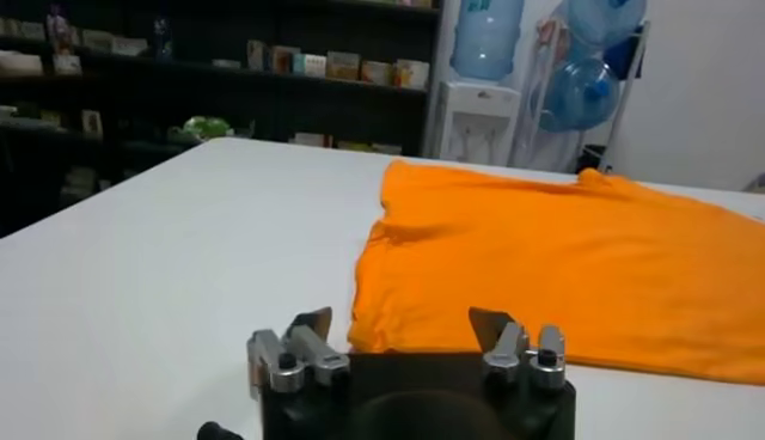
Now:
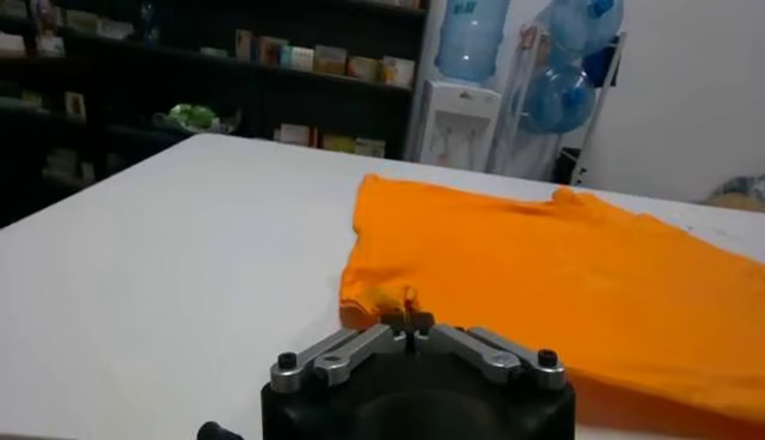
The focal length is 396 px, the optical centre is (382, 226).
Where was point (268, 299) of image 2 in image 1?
[303, 309]
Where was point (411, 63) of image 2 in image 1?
[426, 65]
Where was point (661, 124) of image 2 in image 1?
[689, 117]
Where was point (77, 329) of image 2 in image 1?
[79, 351]
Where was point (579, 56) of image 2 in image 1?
[600, 49]
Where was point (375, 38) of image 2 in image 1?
[388, 42]
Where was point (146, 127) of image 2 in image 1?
[162, 142]
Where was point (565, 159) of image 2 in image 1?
[589, 157]
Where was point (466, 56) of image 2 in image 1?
[483, 55]
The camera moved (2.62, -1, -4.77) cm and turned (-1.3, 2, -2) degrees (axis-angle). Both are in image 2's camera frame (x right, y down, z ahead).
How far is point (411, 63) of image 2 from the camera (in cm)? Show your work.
Match in image 1: (426, 65)
Lens distortion: small
With the camera's turn undone = (426, 65) rotated by (1.3, -2, 2) degrees = (418, 56)
Disparity in x = 418 - 411 = 7 px, too small to triangulate
Estimated depth ≈ 168.0 cm
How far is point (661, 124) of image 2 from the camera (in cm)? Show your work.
Match in image 1: (689, 117)
Lens distortion: small
With the camera's turn undone = (689, 117) rotated by (1.3, -2, 2) degrees = (673, 121)
Disparity in x = 673 - 661 = 12 px
Pixels from centre = 673 - 382 = 291 px
Depth = (focal length · move right - pixels from centre · move ahead) / disparity = (396 · 2.62 - 291 · (-4.77)) / 12 = (1037.52 - (-1388.07)) / 12 = 2425.59 / 12 = 202.1 cm
